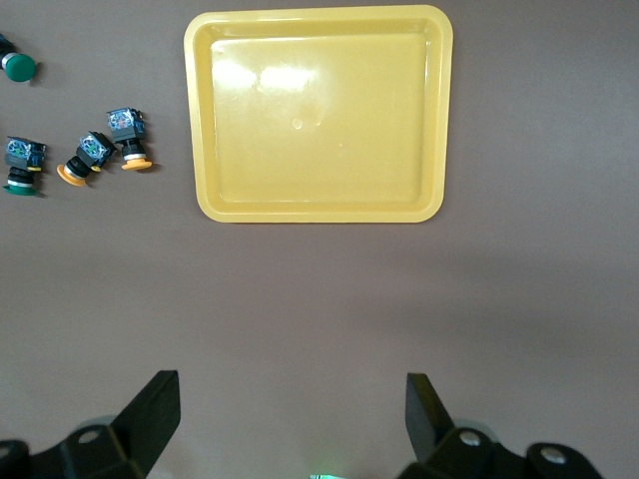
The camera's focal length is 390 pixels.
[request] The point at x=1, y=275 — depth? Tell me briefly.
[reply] The camera is 0.613 m from the point at x=1, y=275.
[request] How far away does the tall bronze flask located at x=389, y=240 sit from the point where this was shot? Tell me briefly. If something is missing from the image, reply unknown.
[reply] unknown
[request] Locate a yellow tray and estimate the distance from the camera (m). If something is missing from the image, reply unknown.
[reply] x=319, y=114, 0.523 m
